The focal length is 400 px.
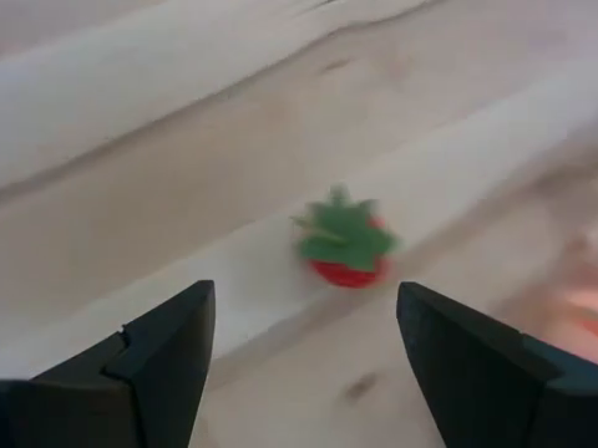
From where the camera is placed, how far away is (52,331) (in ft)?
0.46

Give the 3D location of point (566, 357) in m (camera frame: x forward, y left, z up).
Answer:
(0.069, -0.044, -0.022)

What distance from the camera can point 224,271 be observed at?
16.1cm

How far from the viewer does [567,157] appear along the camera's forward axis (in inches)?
8.83

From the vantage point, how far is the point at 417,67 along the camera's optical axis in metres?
0.19

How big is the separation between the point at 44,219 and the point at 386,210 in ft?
0.46

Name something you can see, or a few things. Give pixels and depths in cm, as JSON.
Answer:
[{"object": "strawberry", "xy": [346, 244], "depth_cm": 14.9}]

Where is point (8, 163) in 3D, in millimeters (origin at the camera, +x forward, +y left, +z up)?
(131, 100, 21)

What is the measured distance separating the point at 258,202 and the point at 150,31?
7.5cm

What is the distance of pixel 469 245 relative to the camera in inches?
8.08

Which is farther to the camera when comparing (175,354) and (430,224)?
(430,224)

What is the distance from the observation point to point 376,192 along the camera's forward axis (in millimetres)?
184

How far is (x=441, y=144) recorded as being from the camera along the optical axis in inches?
7.66

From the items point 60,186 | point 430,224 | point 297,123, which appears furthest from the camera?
point 430,224

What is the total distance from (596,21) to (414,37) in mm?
115

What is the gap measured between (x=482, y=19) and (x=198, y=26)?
0.14 meters

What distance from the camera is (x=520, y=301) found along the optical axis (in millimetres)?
220

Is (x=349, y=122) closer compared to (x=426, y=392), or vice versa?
(x=426, y=392)
